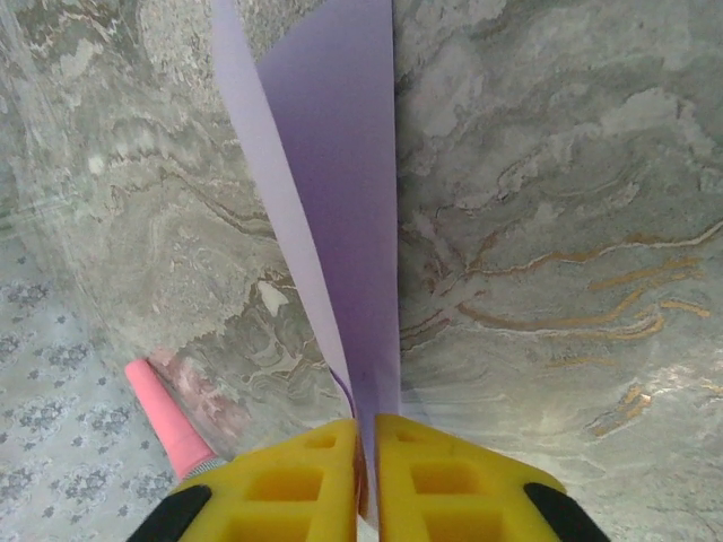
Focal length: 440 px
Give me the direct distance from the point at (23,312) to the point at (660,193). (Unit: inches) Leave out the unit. 31.5
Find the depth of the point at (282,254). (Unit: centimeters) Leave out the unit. 18.7
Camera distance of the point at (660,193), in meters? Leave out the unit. 0.086
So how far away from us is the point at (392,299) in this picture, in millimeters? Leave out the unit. 141
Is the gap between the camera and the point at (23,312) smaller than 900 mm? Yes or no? yes
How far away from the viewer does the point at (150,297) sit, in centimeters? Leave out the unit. 33.9
